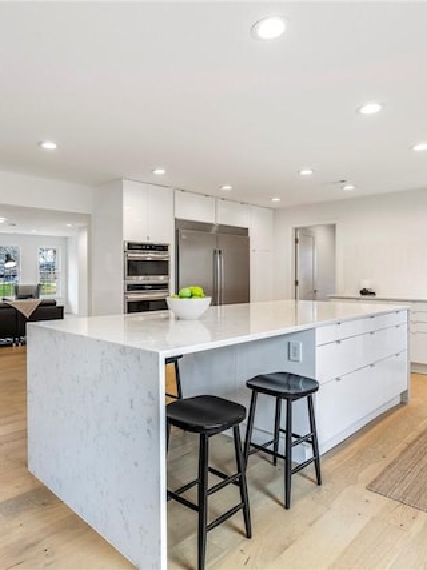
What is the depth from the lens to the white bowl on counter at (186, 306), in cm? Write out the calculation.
Opposite edges: (167, 305), (210, 306)
Actual size across the line of sight ~ 27.2 cm
Size in the image = sqrt((210 - 167)**2 + (306 - 305)**2) = 43 px
Focal length ~ 410 px
Depth = focal length * actual size / size in the image = 410 * 27.2 / 43 = 259.3 cm
